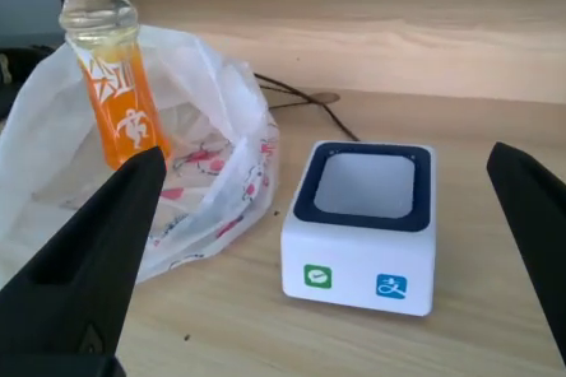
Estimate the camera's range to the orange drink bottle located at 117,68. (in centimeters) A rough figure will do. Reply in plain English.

From the viewpoint of this photo, the orange drink bottle located at 117,68 is 39cm away.

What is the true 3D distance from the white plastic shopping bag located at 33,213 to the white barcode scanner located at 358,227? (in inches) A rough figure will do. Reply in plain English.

The Euclidean distance from the white plastic shopping bag located at 33,213 to the white barcode scanner located at 358,227 measures 12in.

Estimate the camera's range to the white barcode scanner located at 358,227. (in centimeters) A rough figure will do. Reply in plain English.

From the viewpoint of this photo, the white barcode scanner located at 358,227 is 27cm away.

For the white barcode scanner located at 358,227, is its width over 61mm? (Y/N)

Y

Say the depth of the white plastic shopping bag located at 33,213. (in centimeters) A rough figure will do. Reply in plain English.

Looking through the camera, the white plastic shopping bag located at 33,213 is about 39cm away.

